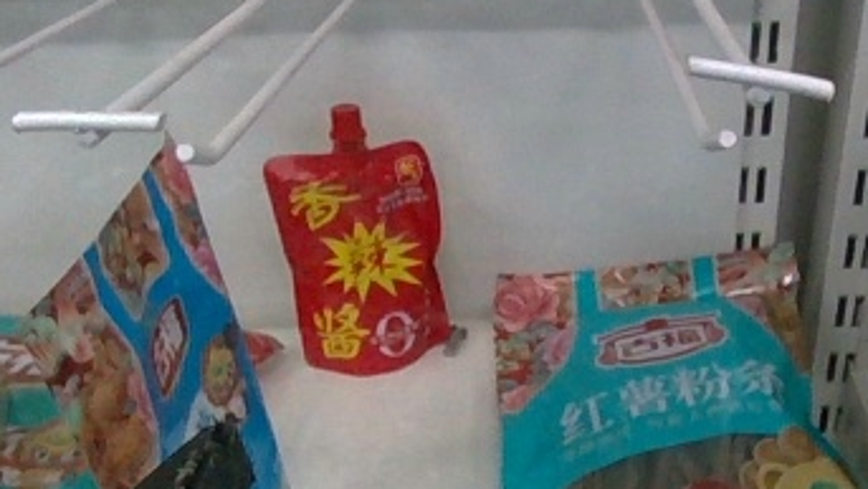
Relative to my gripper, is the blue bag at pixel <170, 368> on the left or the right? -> Left
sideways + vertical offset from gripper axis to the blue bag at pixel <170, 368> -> 16 cm left, 17 cm down
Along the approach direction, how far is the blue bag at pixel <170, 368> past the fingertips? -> Around 24 cm
